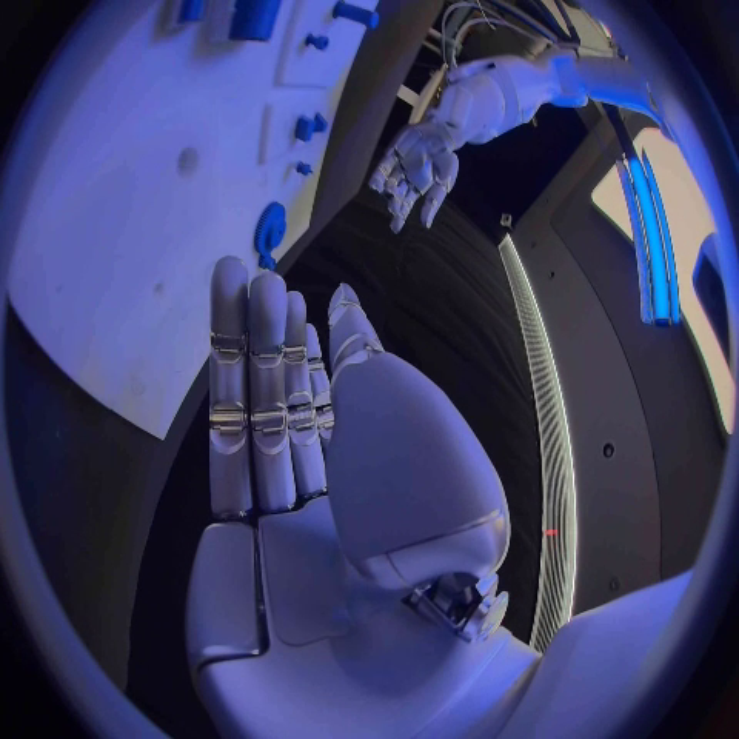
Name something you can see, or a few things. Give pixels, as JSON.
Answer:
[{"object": "board", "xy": [123, 248]}]

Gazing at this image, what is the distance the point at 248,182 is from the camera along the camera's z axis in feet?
0.517

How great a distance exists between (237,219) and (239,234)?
1.8 centimetres

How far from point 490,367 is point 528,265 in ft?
5.362

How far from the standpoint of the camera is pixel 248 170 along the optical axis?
0.147 metres

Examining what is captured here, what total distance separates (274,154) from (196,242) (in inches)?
4.56

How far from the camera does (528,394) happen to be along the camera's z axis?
1.560 metres

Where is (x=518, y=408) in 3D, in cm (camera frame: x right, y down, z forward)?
(124.9, 25.7, 139.4)

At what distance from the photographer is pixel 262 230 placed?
0.718ft

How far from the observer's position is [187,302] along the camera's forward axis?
0.500 feet

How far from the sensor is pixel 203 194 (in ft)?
0.365

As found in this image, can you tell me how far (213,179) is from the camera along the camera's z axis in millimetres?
111

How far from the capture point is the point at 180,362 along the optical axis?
17.4cm

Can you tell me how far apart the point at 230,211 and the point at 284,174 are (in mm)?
93

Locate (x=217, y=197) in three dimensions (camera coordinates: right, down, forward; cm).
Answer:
(-12.8, -12.0, 12.9)
